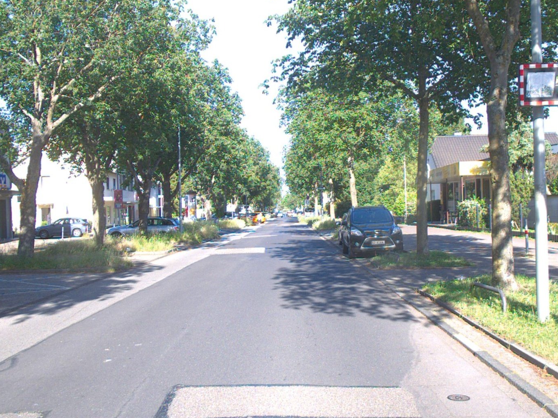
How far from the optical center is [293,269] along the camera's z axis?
1753 cm

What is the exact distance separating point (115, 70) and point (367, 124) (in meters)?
16.7

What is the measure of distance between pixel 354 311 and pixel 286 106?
28576 millimetres

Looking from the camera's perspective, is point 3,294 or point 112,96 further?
point 112,96

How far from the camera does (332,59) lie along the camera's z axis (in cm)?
1780

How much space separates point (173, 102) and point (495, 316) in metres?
22.3

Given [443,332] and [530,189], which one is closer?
[443,332]

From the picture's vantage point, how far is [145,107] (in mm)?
28136

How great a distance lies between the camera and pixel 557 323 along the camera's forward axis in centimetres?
762

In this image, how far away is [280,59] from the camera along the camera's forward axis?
715 inches

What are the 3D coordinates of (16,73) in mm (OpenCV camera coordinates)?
(-9022, -4469, 23090)

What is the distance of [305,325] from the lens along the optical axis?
8.98 metres

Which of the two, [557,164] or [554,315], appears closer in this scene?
[554,315]

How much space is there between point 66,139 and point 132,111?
4466 millimetres

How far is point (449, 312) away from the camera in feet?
31.4

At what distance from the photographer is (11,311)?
11768 millimetres

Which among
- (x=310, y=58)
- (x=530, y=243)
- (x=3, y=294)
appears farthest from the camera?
(x=530, y=243)

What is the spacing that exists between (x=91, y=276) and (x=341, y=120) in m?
22.1

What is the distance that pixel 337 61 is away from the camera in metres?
17.7

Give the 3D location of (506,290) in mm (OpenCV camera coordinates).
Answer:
(3645, 1250, 10363)

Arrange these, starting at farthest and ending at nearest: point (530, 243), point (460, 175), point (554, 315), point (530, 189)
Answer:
1. point (460, 175)
2. point (530, 189)
3. point (530, 243)
4. point (554, 315)

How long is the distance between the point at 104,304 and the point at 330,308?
4085mm

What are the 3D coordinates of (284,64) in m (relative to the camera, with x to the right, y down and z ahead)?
(0.16, -3.83, 18.28)
